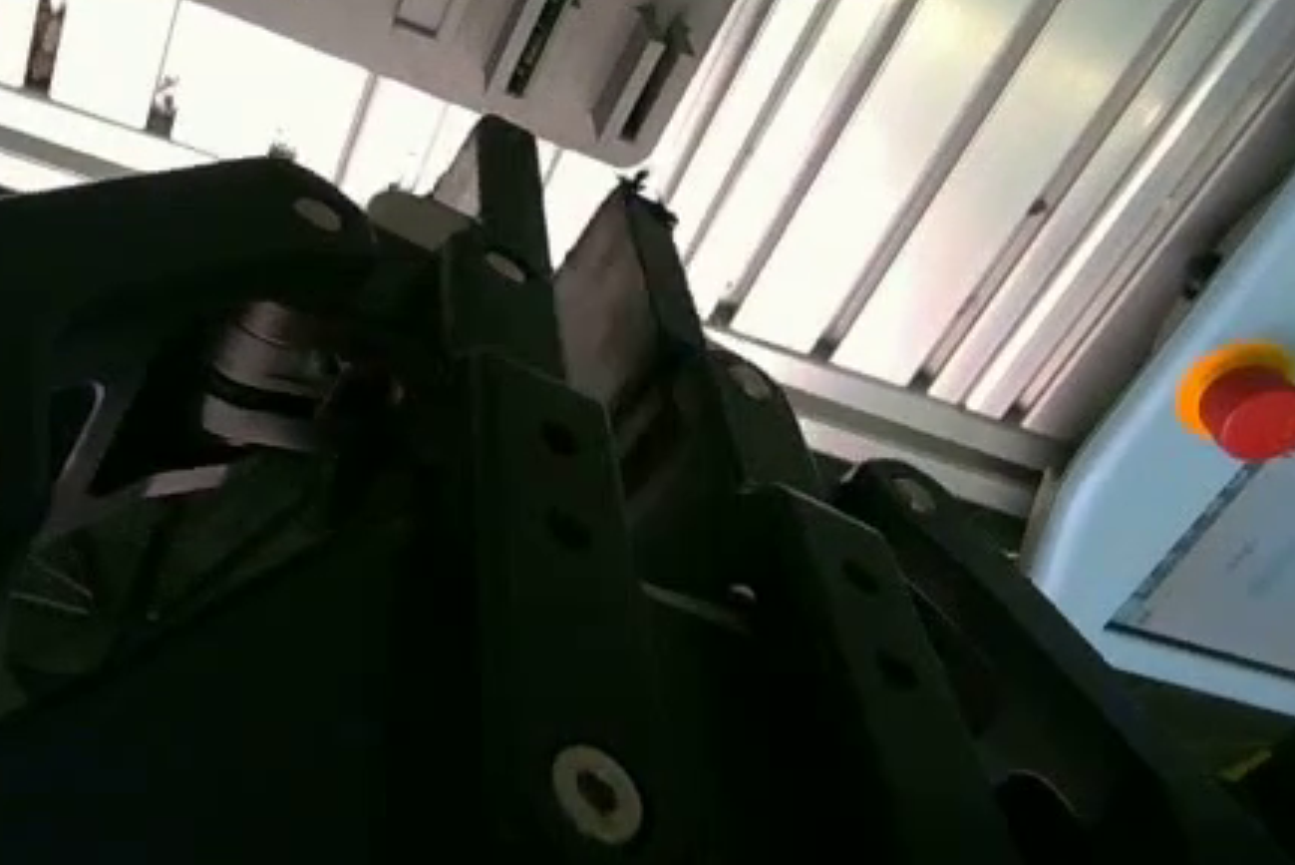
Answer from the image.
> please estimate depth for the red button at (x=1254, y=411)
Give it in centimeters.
35.4cm.
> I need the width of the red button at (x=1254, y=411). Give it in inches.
1.2in.
